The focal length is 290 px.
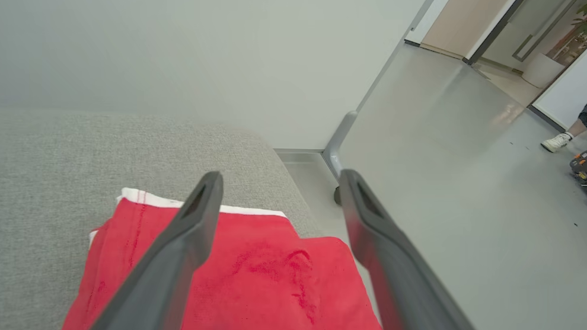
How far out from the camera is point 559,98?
2719 millimetres

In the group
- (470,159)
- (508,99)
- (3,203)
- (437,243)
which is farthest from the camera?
(508,99)

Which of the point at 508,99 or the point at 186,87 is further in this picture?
the point at 508,99

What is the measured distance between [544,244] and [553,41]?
10.041 feet

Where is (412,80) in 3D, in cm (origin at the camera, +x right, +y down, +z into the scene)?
(92.2, -65.5, 232.2)

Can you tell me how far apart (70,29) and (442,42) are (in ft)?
11.551

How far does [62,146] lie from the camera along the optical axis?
0.253 metres

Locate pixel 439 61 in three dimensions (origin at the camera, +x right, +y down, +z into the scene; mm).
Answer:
(1486, -1056, 3060)

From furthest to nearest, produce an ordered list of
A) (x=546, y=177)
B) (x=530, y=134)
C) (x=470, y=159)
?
1. (x=530, y=134)
2. (x=546, y=177)
3. (x=470, y=159)

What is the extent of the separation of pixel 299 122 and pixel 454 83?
2.379 m

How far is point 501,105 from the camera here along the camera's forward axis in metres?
2.705

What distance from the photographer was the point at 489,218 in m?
1.395

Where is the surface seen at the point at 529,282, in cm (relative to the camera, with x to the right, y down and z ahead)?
(91.6, 45.8, 119.4)

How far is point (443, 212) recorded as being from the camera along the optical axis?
130.5 cm

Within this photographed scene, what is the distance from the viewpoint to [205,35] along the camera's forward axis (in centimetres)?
57.1

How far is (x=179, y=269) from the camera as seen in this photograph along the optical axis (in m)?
0.072

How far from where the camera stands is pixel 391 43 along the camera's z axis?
0.774 metres

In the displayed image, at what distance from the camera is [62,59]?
1.626ft

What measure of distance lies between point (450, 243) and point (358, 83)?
2.509 ft

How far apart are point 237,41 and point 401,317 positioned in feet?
2.079

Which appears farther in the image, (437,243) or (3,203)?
(437,243)

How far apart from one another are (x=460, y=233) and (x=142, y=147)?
51.10 inches

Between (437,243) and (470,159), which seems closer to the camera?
(437,243)
